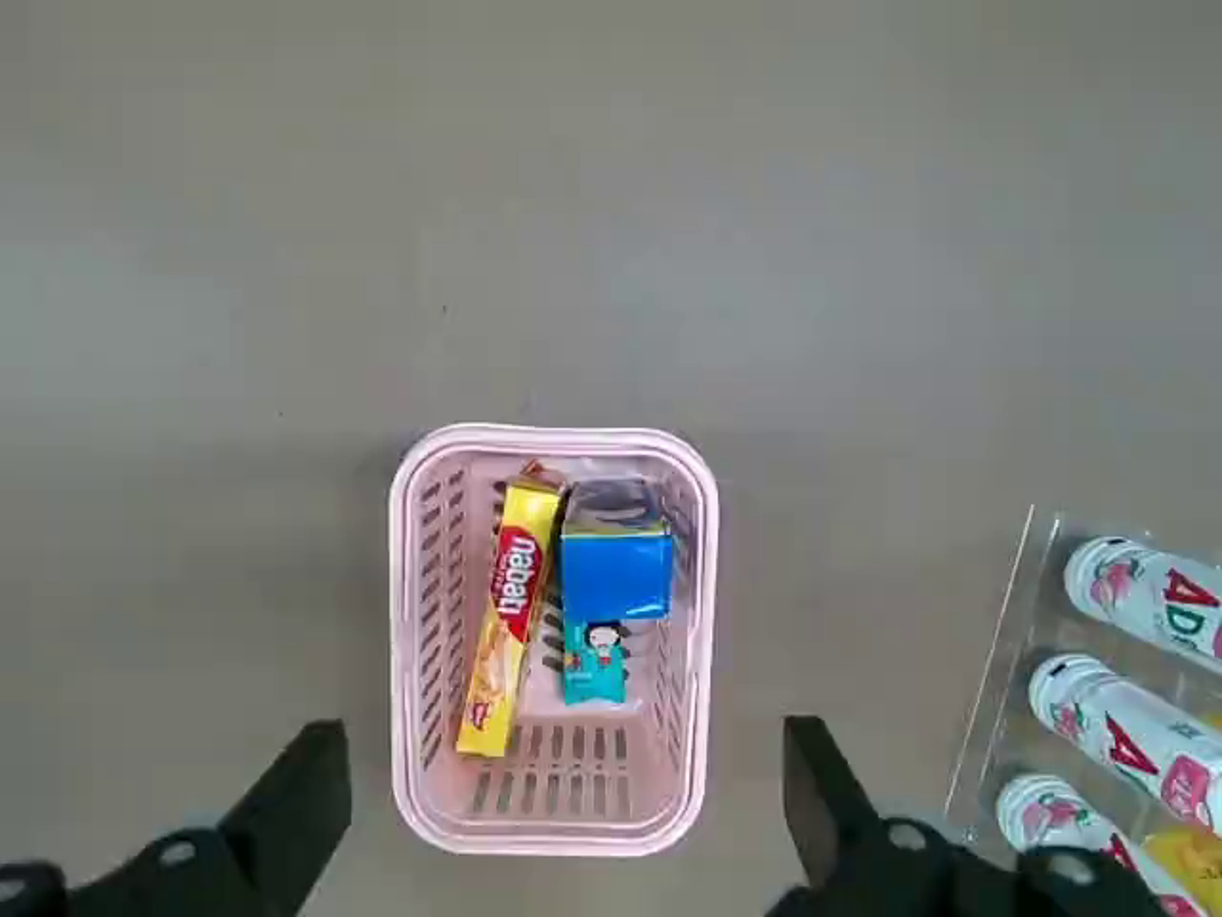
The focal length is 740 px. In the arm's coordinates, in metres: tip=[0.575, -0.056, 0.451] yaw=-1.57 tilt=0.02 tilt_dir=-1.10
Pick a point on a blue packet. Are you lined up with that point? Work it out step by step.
Blue packet: at (617, 554)
Going straight down, the gripper lands at: (596, 470)
Gap right in the image: about 0.014 m
Gap up in the image: about -0.029 m
Image right, in the arm's axes = (cos(yaw), sin(yaw)) = (cos(-1.57), sin(-1.57)) = (0.001, -1.000)
Image up, in the arm's axes = (-sin(yaw), cos(yaw)) = (1.000, 0.001)
Move = gap right * image right + gap up * image up = 0.014 * (0.001, -1.000) + (-0.029) * (1.000, 0.001) = (-0.029, -0.014) m
Goal = tip + move = (0.575, -0.056) + (-0.029, -0.014) = (0.546, -0.070) m
Length of the move = sqrt((-0.029)^2 + (-0.014)^2) = 0.032 m
Lined up (within 0.02 m)? 0.032 >= 0.02, so no
